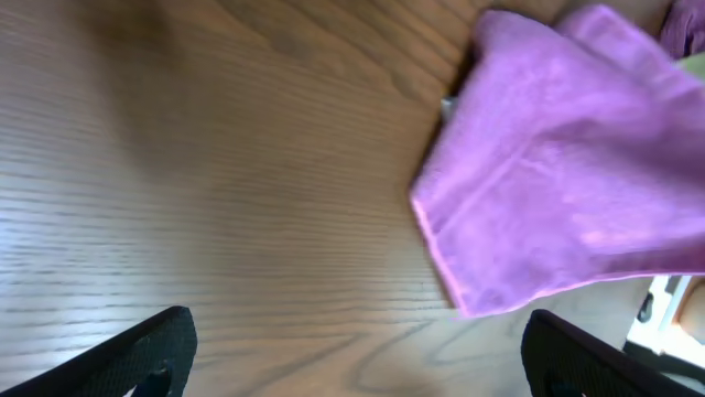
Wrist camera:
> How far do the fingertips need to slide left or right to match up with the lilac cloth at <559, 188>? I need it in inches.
right: 7.1 inches
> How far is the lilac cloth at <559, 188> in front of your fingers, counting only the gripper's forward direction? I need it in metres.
0.214 metres
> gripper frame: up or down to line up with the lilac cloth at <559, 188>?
down
